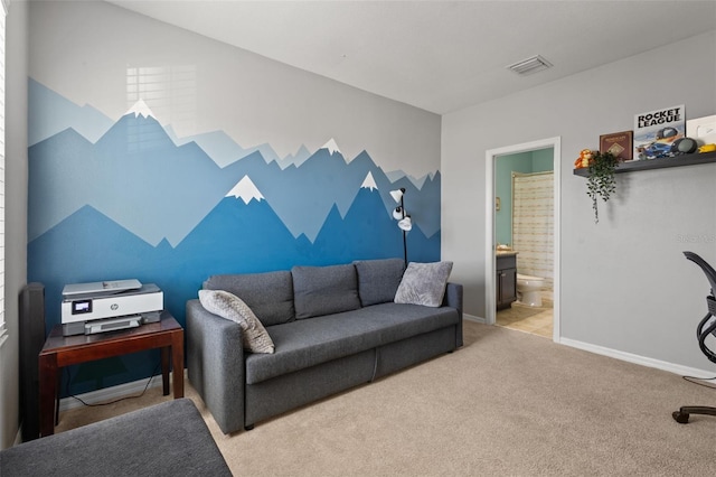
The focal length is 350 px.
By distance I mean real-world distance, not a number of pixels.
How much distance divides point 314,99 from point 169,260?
1.98 metres

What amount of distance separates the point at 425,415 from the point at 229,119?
2.63 m

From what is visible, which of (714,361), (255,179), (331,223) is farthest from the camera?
(331,223)

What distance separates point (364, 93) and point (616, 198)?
266cm

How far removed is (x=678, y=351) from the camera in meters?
2.85

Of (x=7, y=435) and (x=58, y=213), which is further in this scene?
(x=58, y=213)

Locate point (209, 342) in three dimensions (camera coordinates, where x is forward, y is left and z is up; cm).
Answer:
(206, 87, -61)

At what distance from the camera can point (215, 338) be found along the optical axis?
2000 mm

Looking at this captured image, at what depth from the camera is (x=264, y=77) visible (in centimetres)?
307

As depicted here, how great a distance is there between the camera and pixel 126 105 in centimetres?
244

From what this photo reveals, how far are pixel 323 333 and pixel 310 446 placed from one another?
74 cm

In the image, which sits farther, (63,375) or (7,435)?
(63,375)

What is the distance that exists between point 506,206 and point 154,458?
6039 millimetres

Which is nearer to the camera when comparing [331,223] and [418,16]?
[418,16]

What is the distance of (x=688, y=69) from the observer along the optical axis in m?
2.81

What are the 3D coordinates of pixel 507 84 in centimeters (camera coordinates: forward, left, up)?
(368, -156, 161)

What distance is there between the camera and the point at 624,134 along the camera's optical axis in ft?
10.1

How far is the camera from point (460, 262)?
14.7ft

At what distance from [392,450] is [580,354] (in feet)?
7.71

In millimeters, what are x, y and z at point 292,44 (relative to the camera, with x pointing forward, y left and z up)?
(2871, 535, 1586)

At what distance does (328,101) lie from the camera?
11.6 feet

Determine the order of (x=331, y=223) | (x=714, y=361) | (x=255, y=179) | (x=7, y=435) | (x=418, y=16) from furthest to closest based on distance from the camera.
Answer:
(x=331, y=223)
(x=255, y=179)
(x=418, y=16)
(x=714, y=361)
(x=7, y=435)

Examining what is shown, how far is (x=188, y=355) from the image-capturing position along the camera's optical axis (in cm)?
256
